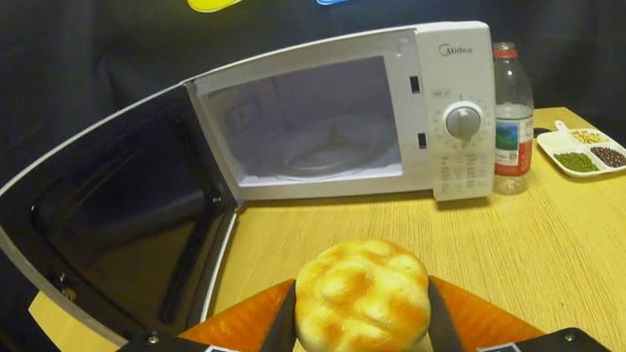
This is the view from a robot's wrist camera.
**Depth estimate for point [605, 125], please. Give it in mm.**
451mm

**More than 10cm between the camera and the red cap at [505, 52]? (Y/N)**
Y

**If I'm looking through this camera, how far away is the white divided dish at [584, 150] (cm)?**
33cm

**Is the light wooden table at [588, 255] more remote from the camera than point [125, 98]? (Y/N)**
N

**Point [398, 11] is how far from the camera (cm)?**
53cm

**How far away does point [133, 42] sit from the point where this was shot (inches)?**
30in

